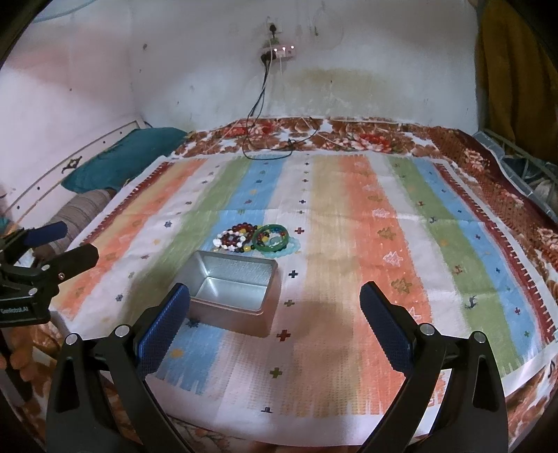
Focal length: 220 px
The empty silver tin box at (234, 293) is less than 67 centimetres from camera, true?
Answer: yep
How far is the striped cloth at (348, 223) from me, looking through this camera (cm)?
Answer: 45.2
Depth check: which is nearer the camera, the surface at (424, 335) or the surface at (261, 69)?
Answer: surface at (424, 335)
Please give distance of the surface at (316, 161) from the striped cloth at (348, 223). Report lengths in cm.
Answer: 36.8
